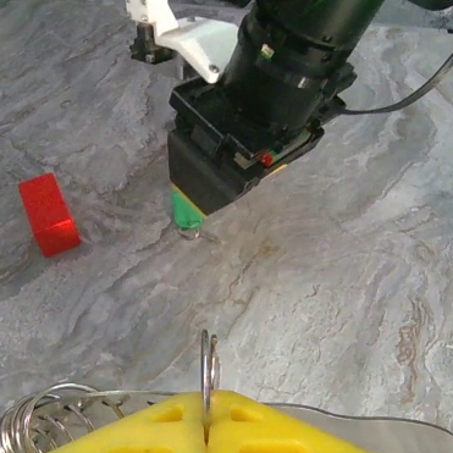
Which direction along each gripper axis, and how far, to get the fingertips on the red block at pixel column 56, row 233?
left 4.3in, then down 3.1in, then forward 10.0in
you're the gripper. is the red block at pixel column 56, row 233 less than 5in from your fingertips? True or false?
false
